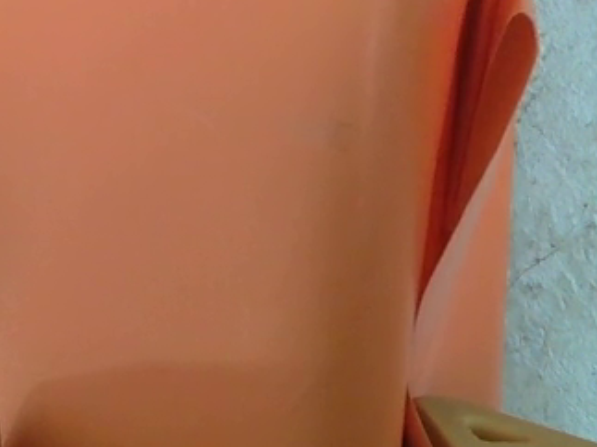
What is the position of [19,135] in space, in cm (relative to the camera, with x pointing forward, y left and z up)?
(9.2, 3.7, 1.2)

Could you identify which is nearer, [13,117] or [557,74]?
[13,117]

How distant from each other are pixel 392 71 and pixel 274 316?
0.03 meters

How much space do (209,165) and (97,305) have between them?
22 mm

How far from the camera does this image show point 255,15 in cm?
8.3

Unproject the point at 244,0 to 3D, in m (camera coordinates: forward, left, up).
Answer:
(0.084, 0.006, 0.026)

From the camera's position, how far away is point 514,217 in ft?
0.46

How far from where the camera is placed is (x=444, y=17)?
8.7 cm

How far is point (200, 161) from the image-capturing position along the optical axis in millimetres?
84

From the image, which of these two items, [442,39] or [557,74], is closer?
[442,39]

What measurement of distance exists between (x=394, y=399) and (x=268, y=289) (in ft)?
0.06

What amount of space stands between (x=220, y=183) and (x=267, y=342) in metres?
0.02

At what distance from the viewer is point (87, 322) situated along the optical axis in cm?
8.7

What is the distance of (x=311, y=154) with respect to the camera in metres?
0.08

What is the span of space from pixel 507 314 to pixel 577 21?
0.06 meters

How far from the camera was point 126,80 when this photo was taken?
8.8 centimetres

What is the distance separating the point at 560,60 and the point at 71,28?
9.0cm

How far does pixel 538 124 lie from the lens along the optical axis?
13.8 cm

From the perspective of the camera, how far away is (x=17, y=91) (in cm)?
9.2

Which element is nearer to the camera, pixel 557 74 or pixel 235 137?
pixel 235 137

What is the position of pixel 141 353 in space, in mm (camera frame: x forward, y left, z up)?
(84, 18, -15)
